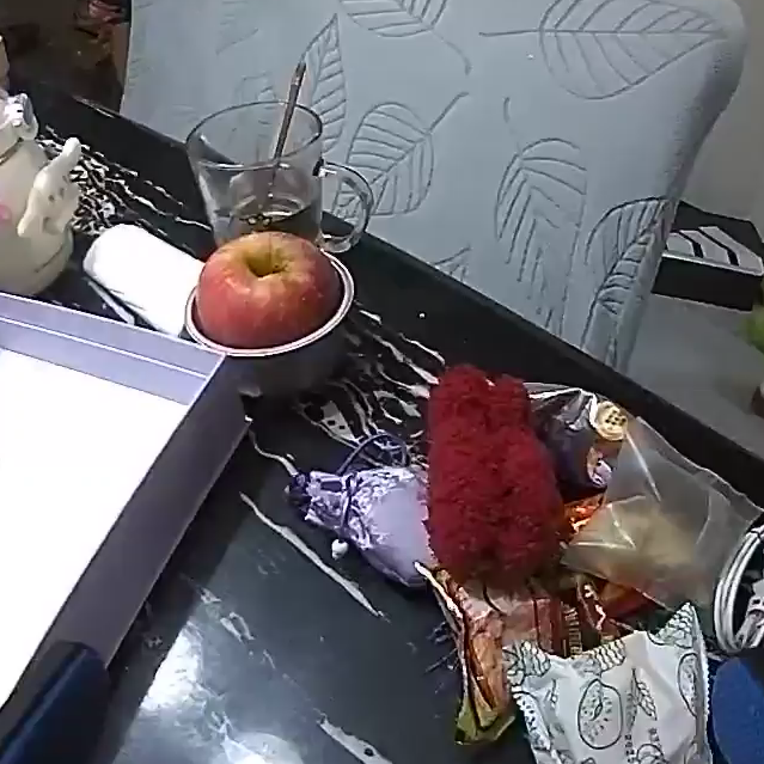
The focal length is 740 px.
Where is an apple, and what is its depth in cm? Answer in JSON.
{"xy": [270, 286], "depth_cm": 37.9}
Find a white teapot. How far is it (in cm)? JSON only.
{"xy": [4, 206], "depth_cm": 42.8}
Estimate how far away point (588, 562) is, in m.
0.316
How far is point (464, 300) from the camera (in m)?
0.491
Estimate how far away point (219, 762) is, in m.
0.305
